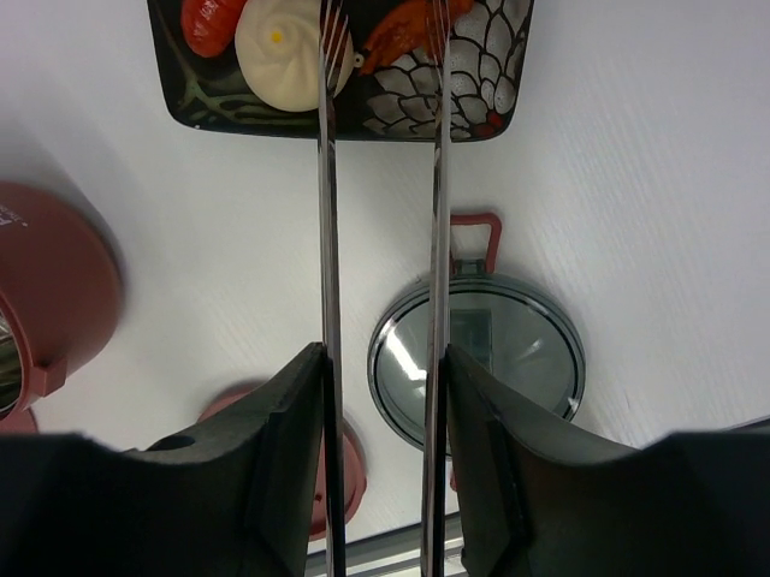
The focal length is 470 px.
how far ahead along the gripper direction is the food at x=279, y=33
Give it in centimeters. 14.9 cm
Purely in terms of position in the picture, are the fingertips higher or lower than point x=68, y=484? higher
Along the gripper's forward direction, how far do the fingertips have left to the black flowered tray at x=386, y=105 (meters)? 0.156 m
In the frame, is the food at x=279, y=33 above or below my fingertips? above
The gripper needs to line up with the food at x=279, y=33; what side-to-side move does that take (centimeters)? left 4.8 cm
